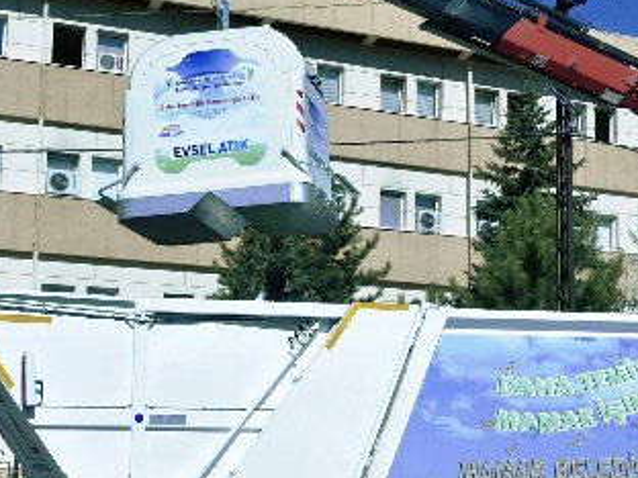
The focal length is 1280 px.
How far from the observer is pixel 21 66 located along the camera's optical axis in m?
27.2

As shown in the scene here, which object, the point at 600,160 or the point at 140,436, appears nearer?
the point at 140,436

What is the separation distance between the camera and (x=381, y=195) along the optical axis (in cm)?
2998

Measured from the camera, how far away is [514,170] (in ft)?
91.7

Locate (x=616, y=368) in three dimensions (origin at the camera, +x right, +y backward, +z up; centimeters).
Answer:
(249, -1052, -108)

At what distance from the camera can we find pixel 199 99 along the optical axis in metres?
10.7

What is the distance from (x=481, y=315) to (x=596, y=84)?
4019 millimetres

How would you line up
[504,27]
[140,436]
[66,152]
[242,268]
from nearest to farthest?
[140,436] → [504,27] → [242,268] → [66,152]

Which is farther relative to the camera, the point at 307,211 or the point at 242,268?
the point at 242,268

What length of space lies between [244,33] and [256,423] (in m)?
3.29

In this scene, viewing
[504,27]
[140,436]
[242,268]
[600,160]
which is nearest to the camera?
[140,436]

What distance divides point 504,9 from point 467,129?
59.4 feet

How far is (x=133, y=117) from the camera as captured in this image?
10989 mm

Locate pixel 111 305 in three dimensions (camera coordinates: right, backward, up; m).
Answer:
(-1.48, -9.34, -0.48)

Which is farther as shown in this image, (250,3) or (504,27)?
(250,3)

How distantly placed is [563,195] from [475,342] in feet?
25.1

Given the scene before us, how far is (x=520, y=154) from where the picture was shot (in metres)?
27.9

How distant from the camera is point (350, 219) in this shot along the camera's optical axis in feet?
79.1

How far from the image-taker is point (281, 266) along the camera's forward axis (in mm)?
21916

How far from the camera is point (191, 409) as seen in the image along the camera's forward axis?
9.38 metres

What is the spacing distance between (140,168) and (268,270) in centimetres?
1067

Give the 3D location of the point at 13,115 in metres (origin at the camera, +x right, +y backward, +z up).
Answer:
(-6.19, -26.98, 2.50)

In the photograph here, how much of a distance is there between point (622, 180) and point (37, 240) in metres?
14.5
